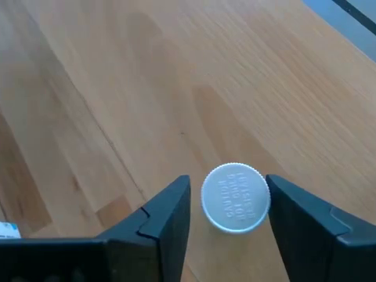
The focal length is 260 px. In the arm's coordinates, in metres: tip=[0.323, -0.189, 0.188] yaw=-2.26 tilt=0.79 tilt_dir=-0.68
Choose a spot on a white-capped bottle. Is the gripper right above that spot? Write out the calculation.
White-capped bottle: at (234, 196)
Going straight down, the gripper lands at: (231, 185)
Offset right in the image: about 0.000 m
Offset up in the image: about -0.008 m
Image right, in the arm's axes = (cos(yaw), sin(yaw)) = (cos(-2.26), sin(-2.26)) = (-0.636, -0.772)
Image up, in the arm's axes = (-sin(yaw), cos(yaw)) = (0.772, -0.636)
Move = offset right * image right + offset up * image up = 0.000 * (-0.636, -0.772) + (-0.008) * (0.772, -0.636) = (-0.006, 0.005) m
Goal = tip + move = (0.323, -0.189) + (-0.006, 0.005) = (0.317, -0.184) m
Length of the move = sqrt((-0.006)^2 + 0.005^2) = 0.008 m
Lined up (within 0.02 m)? 0.008 < 0.02, so yes
